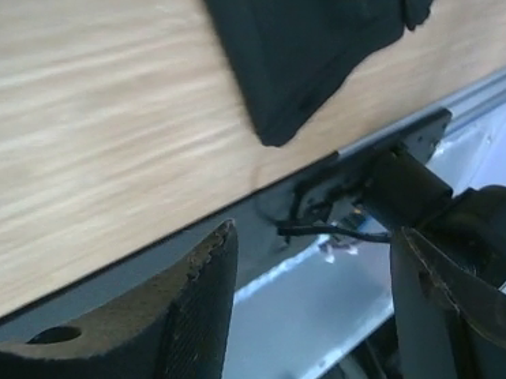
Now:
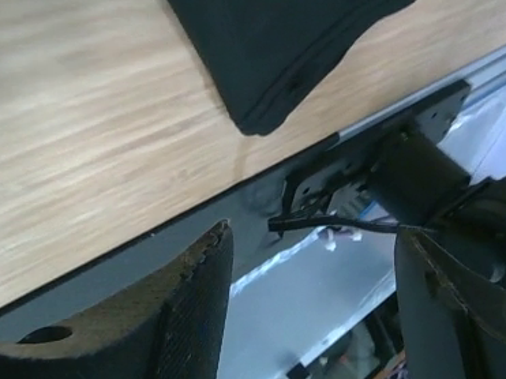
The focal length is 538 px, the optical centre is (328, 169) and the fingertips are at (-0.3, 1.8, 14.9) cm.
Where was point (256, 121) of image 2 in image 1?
[274, 133]
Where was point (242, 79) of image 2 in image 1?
[265, 99]
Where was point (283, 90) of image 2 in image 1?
[295, 109]
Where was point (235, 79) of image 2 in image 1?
[260, 99]
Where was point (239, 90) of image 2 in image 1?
[263, 107]
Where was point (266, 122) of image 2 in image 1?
[282, 134]
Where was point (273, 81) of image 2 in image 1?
[288, 101]
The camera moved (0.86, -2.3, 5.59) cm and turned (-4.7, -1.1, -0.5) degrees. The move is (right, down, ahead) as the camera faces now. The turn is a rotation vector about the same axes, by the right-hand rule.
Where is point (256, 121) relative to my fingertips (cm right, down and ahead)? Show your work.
Match in image 1: (274, 133)
Lens distortion: small
Without the rotation = (274, 133) rotated by (4.7, 1.1, 0.5) degrees = (284, 88)
Shift in y = 88 - 121 = -33 px
Pixels from centre = 88 - 169 = -81 px
Depth = (focal length · move down - pixels from centre · move ahead) / shift = (538 · (-2.3) - (-81) · 5.59) / (-33) = (-1237.4 - (-452.79)) / (-33) = -784.61 / (-33) = 23.8 cm
Right of the camera = (x - centre x) · depth / focal length = (256 - 328) · 23.8 / 538 = -3.2 cm
Down from the camera = (y - centre y) · depth / focal length = (121 - 169) · 23.8 / 538 = -2.1 cm
From the fingertips = (right, down, depth) - fingertips = (-3.2, -2.1, 23.8) - (-0.3, 1.8, 14.9) = (-2.9, -3.9, 8.9) cm
If I closed now, would that point be between the fingertips? no
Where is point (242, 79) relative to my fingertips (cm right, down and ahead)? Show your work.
Match in image 1: (265, 99)
Lens distortion: small
Without the rotation = (265, 99) rotated by (4.7, 1.1, 0.5) degrees = (275, 53)
Shift in x = 275 - 242 = 33 px
Pixels from centre = 275 - 328 = -53 px
Depth = (focal length · move right - pixels from centre · move ahead) / shift = (538 · 0.86 - (-53) · 5.59) / 33 = (462.68 - (-296.27)) / 33 = 758.95 / 33 = 23.0 cm
Right of the camera = (x - centre x) · depth / focal length = (242 - 328) · 23.0 / 538 = -3.7 cm
Down from the camera = (y - centre y) · depth / focal length = (79 - 169) · 23.0 / 538 = -3.8 cm
From the fingertips = (right, down, depth) - fingertips = (-3.7, -3.8, 23.0) - (-0.3, 1.8, 14.9) = (-3.4, -5.6, 8.1) cm
If I closed now, would that point be between the fingertips? no
